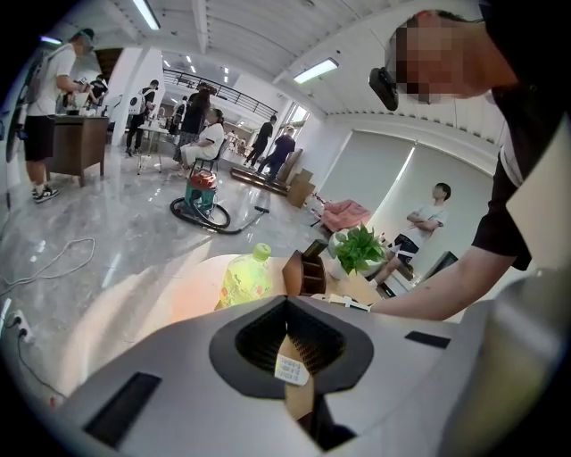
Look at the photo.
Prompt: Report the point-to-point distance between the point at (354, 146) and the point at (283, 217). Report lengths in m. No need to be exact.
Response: about 2.6 m

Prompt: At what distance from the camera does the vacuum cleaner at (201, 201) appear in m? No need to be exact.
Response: about 1.2 m

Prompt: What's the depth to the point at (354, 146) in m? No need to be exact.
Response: about 2.8 m

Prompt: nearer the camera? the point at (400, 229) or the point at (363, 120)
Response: the point at (400, 229)

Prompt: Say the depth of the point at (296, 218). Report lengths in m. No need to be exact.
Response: about 2.7 m

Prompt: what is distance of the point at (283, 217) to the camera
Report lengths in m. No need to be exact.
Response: about 2.4 m

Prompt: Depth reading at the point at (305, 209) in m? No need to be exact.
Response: about 3.4 m

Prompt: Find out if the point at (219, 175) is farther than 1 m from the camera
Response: yes

